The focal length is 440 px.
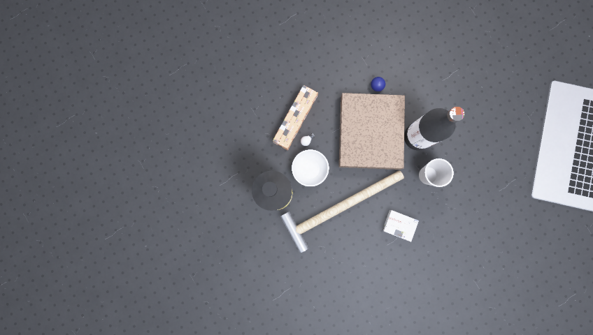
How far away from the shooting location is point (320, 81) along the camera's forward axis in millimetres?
1232

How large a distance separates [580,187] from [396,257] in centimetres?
52.8

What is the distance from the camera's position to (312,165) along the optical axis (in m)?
1.207

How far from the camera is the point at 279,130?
1180 mm

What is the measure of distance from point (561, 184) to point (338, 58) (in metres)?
0.693

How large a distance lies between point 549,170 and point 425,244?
392 mm

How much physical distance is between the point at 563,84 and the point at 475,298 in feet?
2.082

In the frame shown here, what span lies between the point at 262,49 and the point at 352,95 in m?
0.286

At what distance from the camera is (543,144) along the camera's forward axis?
1.204 m

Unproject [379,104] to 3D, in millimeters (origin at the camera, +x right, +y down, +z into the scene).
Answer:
(221, -169, 1185)

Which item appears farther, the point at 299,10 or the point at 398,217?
the point at 299,10

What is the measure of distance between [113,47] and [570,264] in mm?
1383

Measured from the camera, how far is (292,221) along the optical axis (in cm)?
117.5

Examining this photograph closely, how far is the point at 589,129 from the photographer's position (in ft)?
3.960

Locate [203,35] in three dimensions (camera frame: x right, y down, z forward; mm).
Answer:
(-260, -372, 1244)

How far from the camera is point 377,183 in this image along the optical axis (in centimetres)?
118.6

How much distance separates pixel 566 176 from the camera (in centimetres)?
119.6

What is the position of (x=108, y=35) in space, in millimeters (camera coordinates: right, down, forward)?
(-526, -370, 1244)

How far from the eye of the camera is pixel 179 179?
3.963 ft
